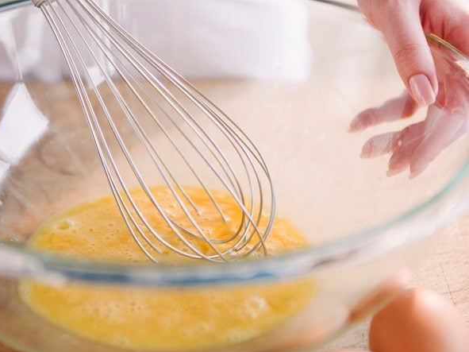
true length of the beaten egg mixture: 129 millimetres.
distance camera to the beaten egg mixture: 531 millimetres.
